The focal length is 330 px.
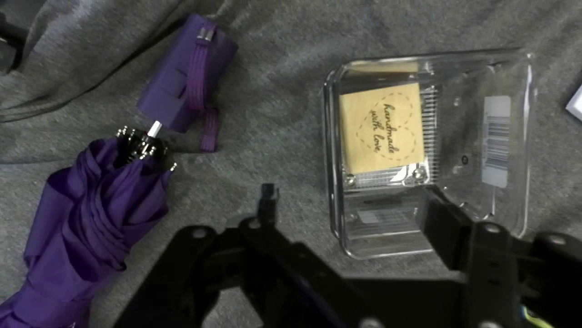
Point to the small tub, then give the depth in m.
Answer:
[432, 138], 0.270 m

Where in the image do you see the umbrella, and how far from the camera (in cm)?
[95,214], 21.2 cm

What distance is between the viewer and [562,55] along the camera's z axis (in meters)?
0.271

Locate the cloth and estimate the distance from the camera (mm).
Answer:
[278, 146], 270 mm

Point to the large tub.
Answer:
[328,159]

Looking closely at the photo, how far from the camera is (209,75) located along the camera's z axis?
21.6 cm

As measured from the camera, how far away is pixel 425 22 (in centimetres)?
25.8

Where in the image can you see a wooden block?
[382, 130]

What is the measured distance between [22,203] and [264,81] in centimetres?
21.4

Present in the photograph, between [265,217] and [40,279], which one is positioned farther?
[40,279]

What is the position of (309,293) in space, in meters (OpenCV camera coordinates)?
(0.004, 0.031, 0.081)

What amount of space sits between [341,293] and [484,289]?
0.116ft

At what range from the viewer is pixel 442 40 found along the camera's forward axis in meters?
0.261

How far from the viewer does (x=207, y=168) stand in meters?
0.269

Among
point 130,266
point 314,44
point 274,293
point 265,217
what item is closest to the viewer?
point 274,293

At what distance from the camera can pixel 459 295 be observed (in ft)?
0.287

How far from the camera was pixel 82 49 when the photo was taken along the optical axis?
219 millimetres

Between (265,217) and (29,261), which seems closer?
(265,217)

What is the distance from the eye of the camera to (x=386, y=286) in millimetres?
92

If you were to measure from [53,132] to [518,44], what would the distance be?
1.208 feet

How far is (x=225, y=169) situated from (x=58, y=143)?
0.419 feet

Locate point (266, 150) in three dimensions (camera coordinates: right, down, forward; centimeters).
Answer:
(-2.0, -1.3, 27.0)
